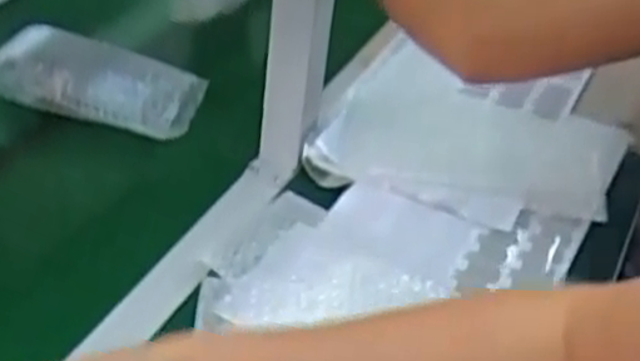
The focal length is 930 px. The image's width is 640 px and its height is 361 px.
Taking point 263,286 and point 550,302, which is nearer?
point 550,302

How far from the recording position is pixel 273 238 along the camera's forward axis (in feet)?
2.437

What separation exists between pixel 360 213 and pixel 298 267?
0.103 meters

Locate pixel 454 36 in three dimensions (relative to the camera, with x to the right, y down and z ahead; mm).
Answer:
(102, -110, 721)

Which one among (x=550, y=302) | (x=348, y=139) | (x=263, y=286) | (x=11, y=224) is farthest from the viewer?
(x=11, y=224)

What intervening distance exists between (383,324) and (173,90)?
55.9 centimetres

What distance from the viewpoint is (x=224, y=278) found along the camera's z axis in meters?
0.718

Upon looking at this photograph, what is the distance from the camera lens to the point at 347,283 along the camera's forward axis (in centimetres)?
71.3

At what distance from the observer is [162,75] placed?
36.08 inches

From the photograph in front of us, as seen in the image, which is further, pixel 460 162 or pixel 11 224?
pixel 11 224

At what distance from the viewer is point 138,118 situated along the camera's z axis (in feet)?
2.926

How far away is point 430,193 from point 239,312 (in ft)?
0.767

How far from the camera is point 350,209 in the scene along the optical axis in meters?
0.801

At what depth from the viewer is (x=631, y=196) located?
3.071 ft

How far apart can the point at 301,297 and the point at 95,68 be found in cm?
35.9

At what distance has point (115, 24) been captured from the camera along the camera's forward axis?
4.639 ft

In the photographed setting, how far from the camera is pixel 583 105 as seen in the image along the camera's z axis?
0.993 metres

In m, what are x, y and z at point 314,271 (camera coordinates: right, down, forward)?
(-0.004, 0.070, 0.718)

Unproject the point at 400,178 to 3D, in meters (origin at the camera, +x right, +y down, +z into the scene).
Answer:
(0.071, -0.002, 0.831)

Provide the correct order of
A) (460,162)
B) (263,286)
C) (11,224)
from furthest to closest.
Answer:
(11,224) > (460,162) > (263,286)

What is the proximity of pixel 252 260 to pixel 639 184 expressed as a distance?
441 millimetres

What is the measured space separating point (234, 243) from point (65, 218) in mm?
647

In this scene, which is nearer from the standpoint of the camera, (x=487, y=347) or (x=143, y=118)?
(x=487, y=347)
